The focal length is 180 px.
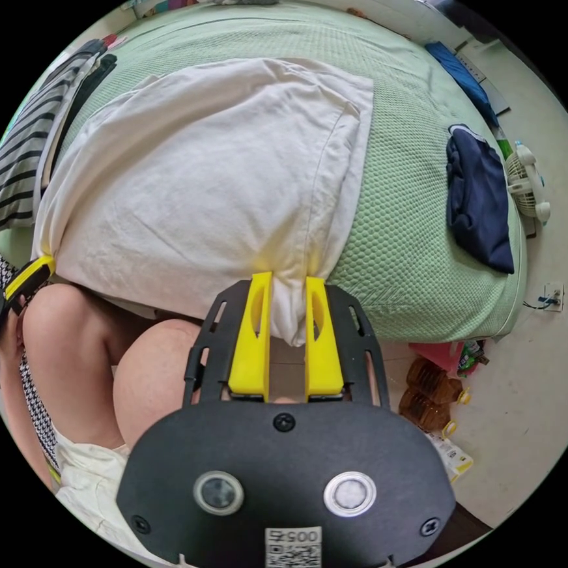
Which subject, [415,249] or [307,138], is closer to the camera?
[307,138]

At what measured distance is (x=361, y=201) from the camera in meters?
0.149

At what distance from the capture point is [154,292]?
154 mm

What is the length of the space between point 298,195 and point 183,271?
115mm

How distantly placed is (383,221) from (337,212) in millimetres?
51

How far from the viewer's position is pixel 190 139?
0.428 feet

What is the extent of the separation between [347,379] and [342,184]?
15.2cm

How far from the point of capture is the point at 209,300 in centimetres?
15.9

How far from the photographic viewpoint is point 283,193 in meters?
0.136

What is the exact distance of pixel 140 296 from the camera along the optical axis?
156 millimetres

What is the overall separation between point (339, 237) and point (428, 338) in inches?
8.90

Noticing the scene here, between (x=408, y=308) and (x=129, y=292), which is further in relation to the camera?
(x=408, y=308)

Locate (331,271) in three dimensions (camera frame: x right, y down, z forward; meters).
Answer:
(0.041, -0.011, 0.153)

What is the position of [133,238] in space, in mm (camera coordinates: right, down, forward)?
(-137, -41, 130)

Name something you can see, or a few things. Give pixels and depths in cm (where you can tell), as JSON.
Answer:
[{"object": "white short-sleeve shirt", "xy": [211, 169], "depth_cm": 13.2}, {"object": "green bed", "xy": [406, 228], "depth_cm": 15.8}, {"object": "small fan", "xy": [527, 182]}, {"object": "folded navy garment", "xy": [477, 195]}]

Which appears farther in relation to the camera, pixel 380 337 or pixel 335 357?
pixel 380 337

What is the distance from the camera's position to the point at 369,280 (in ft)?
0.524

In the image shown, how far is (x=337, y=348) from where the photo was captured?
0.073 meters
